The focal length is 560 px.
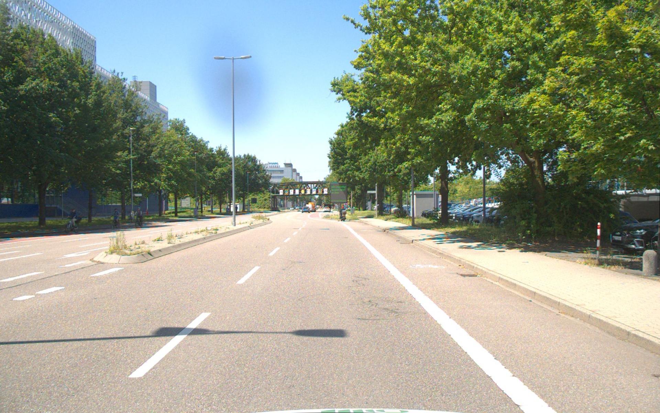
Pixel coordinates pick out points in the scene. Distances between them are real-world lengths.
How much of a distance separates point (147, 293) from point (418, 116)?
46.9ft

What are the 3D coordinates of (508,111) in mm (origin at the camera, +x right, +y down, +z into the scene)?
(6203, -3119, 19827)

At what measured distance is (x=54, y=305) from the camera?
326 inches

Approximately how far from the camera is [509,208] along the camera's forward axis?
21592 millimetres

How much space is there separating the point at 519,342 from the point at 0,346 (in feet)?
18.9

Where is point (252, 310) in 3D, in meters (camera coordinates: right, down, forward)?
(-1.22, 1.51, 8.18)

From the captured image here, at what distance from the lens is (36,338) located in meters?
6.34

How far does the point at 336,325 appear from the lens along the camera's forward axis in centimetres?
724

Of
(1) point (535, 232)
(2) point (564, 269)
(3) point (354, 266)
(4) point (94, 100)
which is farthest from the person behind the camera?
(4) point (94, 100)

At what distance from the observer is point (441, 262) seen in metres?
15.6

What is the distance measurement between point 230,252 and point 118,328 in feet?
35.8

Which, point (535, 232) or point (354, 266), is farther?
point (535, 232)

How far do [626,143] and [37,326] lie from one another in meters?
10.7

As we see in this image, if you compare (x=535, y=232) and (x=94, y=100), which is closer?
(x=535, y=232)

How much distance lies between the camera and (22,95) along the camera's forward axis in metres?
38.0

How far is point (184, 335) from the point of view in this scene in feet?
21.5

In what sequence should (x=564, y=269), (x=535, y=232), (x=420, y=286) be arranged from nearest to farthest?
1. (x=420, y=286)
2. (x=564, y=269)
3. (x=535, y=232)

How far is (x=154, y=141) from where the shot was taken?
2734 inches

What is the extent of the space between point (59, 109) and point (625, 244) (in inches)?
1583

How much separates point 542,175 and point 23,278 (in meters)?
17.7

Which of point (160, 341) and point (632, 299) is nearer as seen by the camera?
point (160, 341)

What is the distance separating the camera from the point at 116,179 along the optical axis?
2463 inches

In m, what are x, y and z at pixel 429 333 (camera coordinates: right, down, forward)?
(1.16, 1.52, 6.81)
